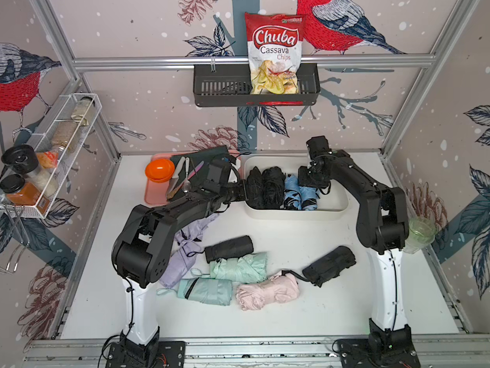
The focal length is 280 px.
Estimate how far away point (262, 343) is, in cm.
78.1
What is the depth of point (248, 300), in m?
0.791
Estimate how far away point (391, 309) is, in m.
0.641
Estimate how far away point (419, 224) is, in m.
0.900
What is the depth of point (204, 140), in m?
1.243
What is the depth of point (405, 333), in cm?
65.3
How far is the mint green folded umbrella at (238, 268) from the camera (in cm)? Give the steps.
Edges: (209, 268), (267, 268)
Real size ≈ 17.3 cm
Size in the image = 267 - 209 = 58 px
Depth = focal length * real size / size in the image = 280 * 17.3 / 58 = 83.5 cm
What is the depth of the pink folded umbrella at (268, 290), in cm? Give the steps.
Edges: (237, 298), (298, 283)
Real size ≈ 18.3 cm
Size in the image = sqrt((298 - 237)^2 + (298 - 283)^2) = 63 px
Depth = focal length * real size / size in the image = 280 * 18.3 / 63 = 81.3 cm
